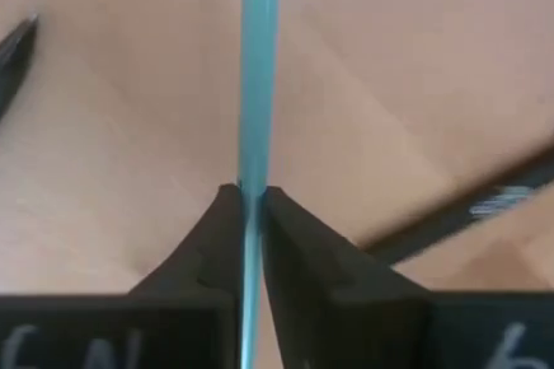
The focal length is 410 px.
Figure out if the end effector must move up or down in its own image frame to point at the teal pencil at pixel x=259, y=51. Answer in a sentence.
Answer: To be aimed dead at the teal pencil at pixel x=259, y=51, I should move in my camera view up.
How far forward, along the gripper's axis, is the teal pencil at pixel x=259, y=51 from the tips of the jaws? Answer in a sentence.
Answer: The teal pencil at pixel x=259, y=51 lies ahead of the gripper tips, along the gripper axis, by 0.020 metres.
